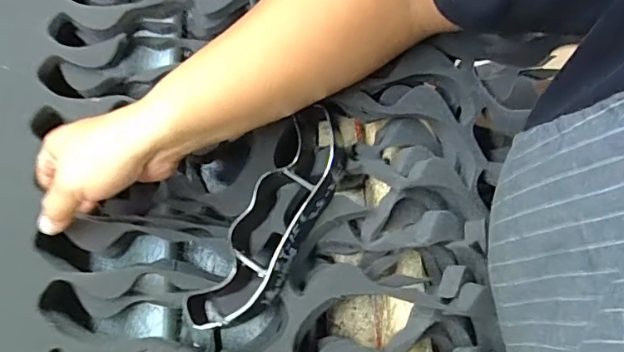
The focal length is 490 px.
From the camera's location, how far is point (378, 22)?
329mm

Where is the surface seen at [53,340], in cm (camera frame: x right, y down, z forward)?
(-20.0, 12.8, 38.6)

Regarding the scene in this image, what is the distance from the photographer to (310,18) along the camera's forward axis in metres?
0.325

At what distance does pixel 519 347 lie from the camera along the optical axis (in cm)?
28.7

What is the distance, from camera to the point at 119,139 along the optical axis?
0.341 metres

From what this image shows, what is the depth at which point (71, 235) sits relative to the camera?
392 mm

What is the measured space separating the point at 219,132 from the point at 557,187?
22.3 centimetres

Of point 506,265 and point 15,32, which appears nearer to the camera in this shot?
point 506,265

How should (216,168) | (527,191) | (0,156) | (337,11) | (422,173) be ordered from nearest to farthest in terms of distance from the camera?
(527,191) → (337,11) → (422,173) → (0,156) → (216,168)

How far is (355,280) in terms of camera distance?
0.379 metres

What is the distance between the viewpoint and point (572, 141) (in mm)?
233

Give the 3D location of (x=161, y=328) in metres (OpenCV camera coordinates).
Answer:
(-0.134, 0.136, 0.443)

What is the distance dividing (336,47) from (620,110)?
179 mm

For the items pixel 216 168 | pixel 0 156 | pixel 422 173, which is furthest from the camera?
pixel 216 168

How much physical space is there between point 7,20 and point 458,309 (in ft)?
1.524

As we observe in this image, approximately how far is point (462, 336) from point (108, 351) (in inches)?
10.98

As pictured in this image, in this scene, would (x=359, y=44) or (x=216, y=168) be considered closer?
(x=359, y=44)

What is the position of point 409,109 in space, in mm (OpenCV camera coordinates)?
(79, -54, 398)

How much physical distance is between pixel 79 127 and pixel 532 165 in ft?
0.982

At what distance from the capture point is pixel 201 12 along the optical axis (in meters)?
0.472

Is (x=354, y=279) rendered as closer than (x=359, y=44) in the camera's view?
No

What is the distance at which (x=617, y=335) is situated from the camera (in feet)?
0.596

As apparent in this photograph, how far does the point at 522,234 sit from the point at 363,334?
227 millimetres
